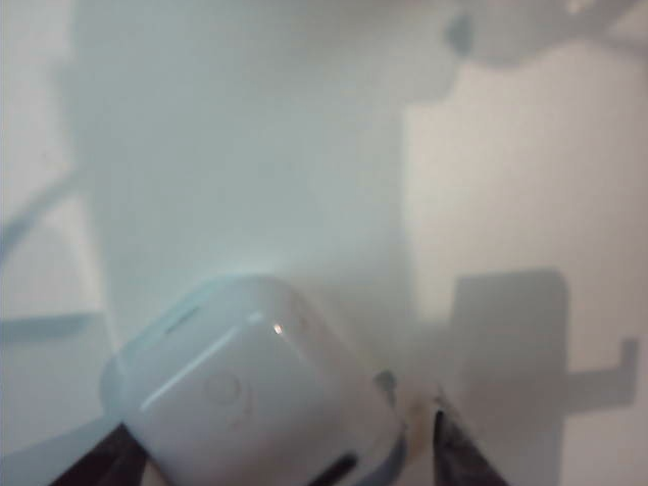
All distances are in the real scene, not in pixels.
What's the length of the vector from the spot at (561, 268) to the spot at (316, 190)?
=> 6.7 cm
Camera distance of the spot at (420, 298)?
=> 11.4 cm
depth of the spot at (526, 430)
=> 12.3 cm
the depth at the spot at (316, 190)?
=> 10.6 cm
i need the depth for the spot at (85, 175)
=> 9.9 cm
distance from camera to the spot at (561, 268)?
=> 11.9 cm
